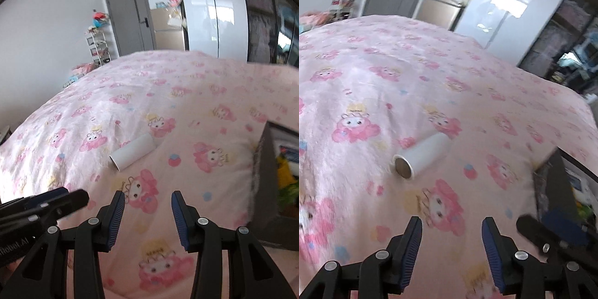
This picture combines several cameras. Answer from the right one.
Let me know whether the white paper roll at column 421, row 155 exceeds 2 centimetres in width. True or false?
True
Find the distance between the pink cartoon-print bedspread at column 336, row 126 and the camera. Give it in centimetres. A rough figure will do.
25 centimetres
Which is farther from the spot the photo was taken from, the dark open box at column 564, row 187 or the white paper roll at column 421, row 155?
The dark open box
